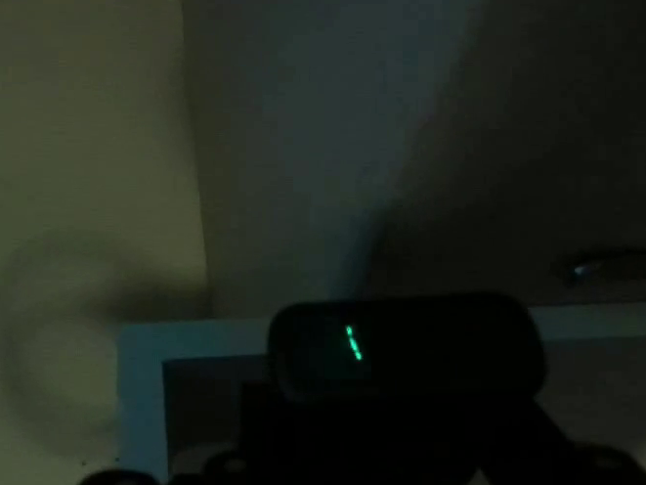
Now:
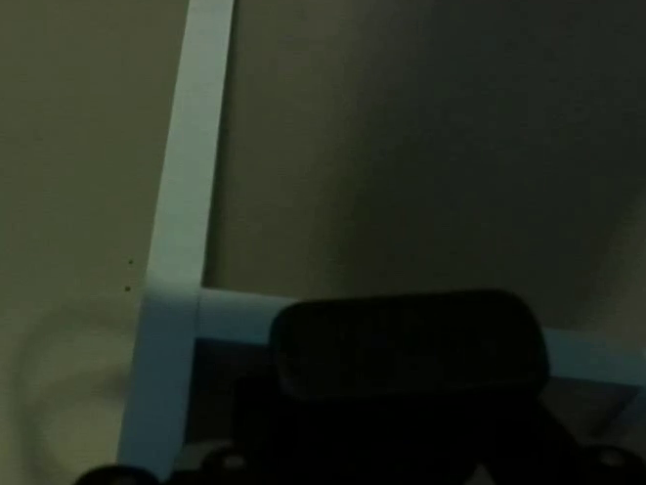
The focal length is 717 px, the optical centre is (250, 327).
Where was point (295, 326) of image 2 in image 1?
moved
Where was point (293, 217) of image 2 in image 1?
out of view
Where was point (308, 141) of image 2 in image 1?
hidden
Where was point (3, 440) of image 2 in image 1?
out of view
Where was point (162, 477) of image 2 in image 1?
on the gripper
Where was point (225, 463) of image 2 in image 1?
on the gripper
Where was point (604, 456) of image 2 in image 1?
on the gripper
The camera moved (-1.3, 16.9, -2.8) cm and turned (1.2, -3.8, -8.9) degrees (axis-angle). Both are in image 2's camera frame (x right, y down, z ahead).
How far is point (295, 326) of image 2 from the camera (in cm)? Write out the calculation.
Same point in image 1: it moved, so can't triangulate
Estimated depth ≈ 13.2 cm
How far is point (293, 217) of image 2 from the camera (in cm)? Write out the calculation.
Same point in image 1: out of view, so can't triangulate
Estimated depth ≈ 40.3 cm
